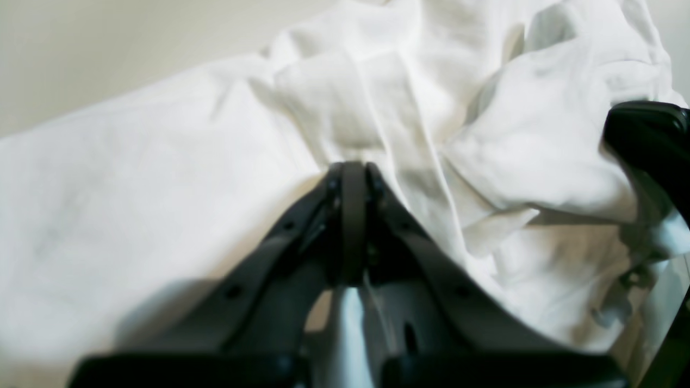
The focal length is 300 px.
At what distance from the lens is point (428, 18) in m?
0.137

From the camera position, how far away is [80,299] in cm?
9.5

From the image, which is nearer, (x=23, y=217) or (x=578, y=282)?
(x=23, y=217)

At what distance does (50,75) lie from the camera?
0.316 ft

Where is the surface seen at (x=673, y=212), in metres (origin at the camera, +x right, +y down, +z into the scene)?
(0.196, 0.011, 0.168)

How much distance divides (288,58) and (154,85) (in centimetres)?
4.9

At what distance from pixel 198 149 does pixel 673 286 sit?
32.0 centimetres

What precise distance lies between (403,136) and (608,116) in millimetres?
139

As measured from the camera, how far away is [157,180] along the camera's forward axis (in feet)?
0.342

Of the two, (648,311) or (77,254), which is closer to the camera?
(77,254)

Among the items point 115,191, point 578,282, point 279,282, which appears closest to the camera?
point 279,282

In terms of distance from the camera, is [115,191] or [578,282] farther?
[578,282]

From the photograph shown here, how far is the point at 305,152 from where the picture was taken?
4.69 inches

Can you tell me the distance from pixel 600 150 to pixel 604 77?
0.149ft

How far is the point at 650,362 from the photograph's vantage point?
0.627ft

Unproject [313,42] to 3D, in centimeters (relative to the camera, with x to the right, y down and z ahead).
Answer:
(-1.3, -6.2, 12.1)

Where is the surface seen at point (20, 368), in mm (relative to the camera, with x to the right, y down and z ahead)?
(-100, 54, 90)

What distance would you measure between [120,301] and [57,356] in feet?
0.076

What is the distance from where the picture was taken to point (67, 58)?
0.098 m

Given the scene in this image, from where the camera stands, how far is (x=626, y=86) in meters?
0.172

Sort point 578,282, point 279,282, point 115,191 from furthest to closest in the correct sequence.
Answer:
point 578,282, point 115,191, point 279,282

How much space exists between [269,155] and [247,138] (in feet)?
0.033

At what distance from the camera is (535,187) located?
127 mm
